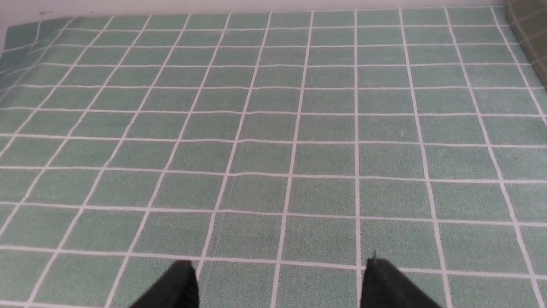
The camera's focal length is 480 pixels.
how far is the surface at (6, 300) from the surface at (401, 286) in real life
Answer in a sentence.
The surface at (401, 286) and the surface at (6, 300) sit about 260 millimeters from each other.

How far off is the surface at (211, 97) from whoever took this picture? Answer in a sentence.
Along the camera's viewing axis, the surface at (211, 97) is 426 millimeters out.

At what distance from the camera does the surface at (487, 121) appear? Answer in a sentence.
As far as I can tell, the surface at (487, 121) is 374 millimeters from the camera.

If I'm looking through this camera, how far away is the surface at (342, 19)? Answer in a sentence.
The distance from the camera to the surface at (342, 19) is 525 millimeters.

